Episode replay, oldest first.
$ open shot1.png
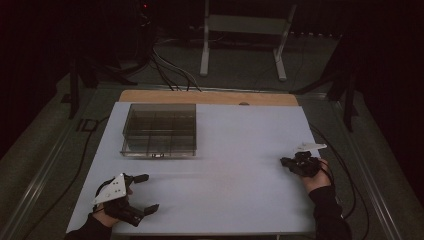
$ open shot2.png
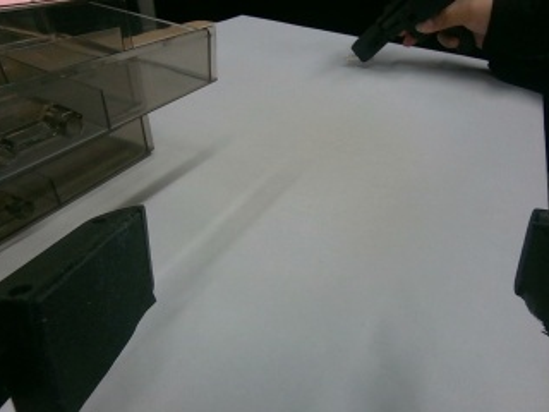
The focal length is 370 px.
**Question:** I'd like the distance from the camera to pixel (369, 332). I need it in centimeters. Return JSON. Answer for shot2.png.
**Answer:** {"value_cm": 16.9}

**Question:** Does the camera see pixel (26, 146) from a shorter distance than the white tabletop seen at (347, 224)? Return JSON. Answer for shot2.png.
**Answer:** {"value": true}

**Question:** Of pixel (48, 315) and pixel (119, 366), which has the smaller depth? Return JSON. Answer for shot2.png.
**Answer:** {"value": "pixel (48, 315)"}

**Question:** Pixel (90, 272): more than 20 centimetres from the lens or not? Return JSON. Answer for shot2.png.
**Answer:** {"value": false}

